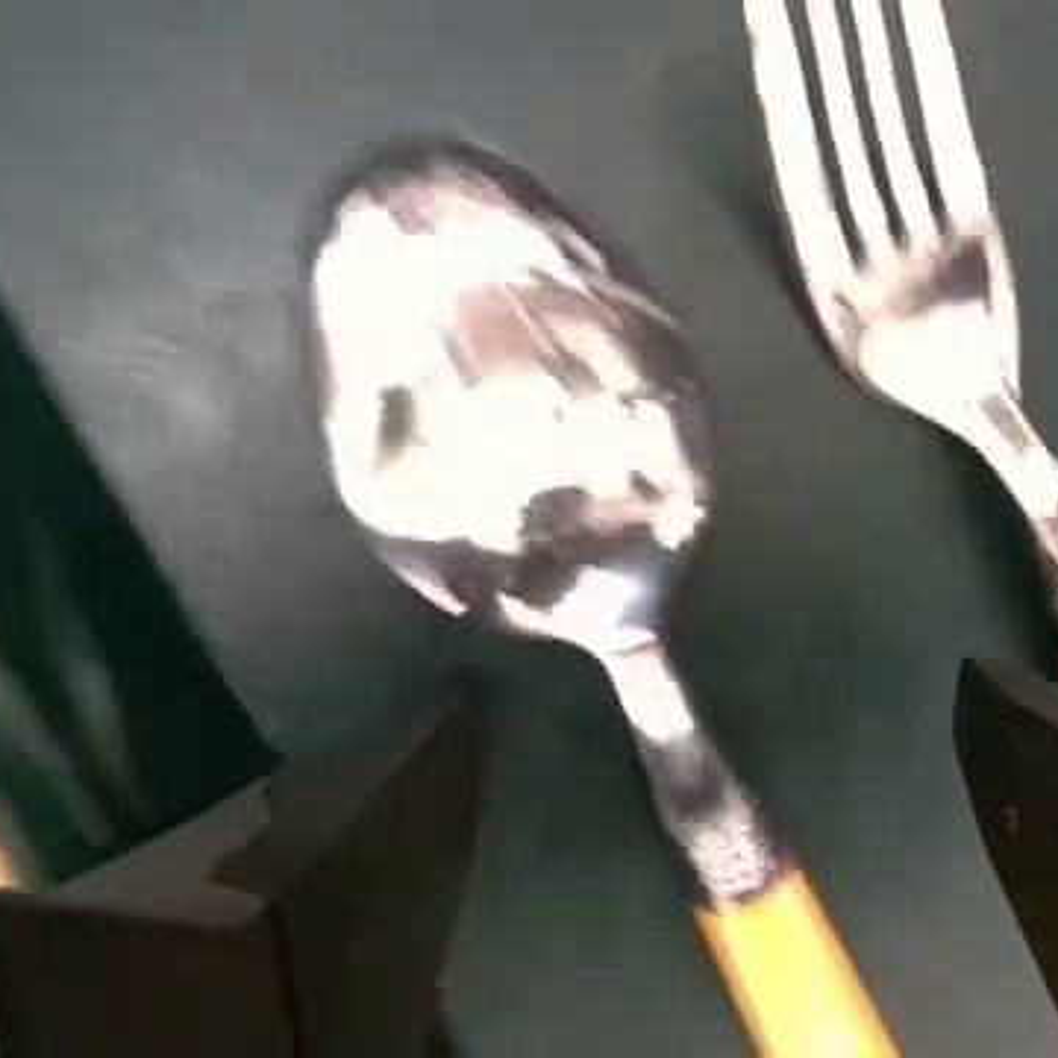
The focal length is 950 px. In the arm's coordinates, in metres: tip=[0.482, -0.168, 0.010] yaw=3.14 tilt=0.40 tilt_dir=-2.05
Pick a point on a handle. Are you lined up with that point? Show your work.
Handle: at (809, 1015)
Spot straight below the gripper: (698, 691)
Gap right in the image ≈ 0.013 m
Gap up in the image ≈ -0.040 m
Image right, in the arm's axes = (cos(yaw), sin(yaw)) = (cos(3.14), sin(3.14)) = (-1.000, 0.002)
Image up, in the arm's axes = (-sin(yaw), cos(yaw)) = (-0.002, -1.000)
Move = gap right × image right + gap up × image up = 0.013 × (-1.000, 0.002) + (-0.040) × (-0.002, -1.000) = (-0.013, 0.040) m
New position = tip + move = (0.482, -0.168) + (-0.013, 0.040) = (0.469, -0.128) m
Distance to move = √((-0.013)² + 0.040²) = 0.042 m
Lined up (within 0.02 m)? 0.042 ≥ 0.02, so no
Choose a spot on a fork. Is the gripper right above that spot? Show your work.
Fork: at (912, 277)
Spot straight below the gripper: (698, 691)
Gap right in the image ≈ 0.028 m
Gap up in the image ≈ 0.052 m
Image right, in the arm's axes = (cos(yaw), sin(yaw)) = (cos(3.14), sin(3.14)) = (-1.000, 0.002)
Image up, in the arm's axes = (-sin(yaw), cos(yaw)) = (-0.002, -1.000)
Move = gap right × image right + gap up × image up = 0.028 × (-1.000, 0.002) + 0.052 × (-0.002, -1.000) = (-0.028, -0.052) m
New position = tip + move = (0.482, -0.168) + (-0.028, -0.052) = (0.454, -0.220) m
Distance to move = √((-0.028)² + (-0.052)²) = 0.059 m
Lined up (within 0.02 m)? 0.059 ≥ 0.02, so no
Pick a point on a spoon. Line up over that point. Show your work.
Spoon: at (501, 357)
Spot straight below the gripper: (698, 691)
Gap right in the image ≈ -0.024 m
Gap up in the image ≈ 0.041 m
Image right, in the arm's axes = (cos(yaw), sin(yaw)) = (cos(3.14), sin(3.14)) = (-1.000, 0.002)
Image up, in the arm's axes = (-sin(yaw), cos(yaw)) = (-0.002, -1.000)
Move = gap right × image right + gap up × image up = -0.024 × (-1.000, 0.002) + 0.041 × (-0.002, -1.000) = (0.024, -0.041) m
New position = tip + move = (0.482, -0.168) + (0.024, -0.041) = (0.506, -0.209) m
Distance to move = √(0.024² + (-0.041)²) = 0.048 m
Already lined up (within 0.02 m)? 0.048 ≥ 0.02, so no
